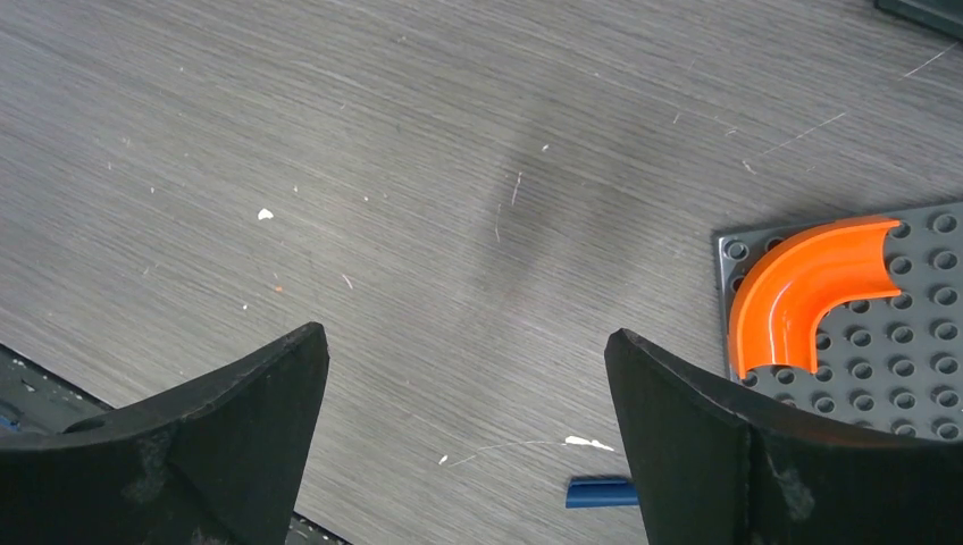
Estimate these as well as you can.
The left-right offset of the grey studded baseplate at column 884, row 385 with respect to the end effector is 19.3 cm right.
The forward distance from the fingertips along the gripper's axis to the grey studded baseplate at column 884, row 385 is 2.4 cm.
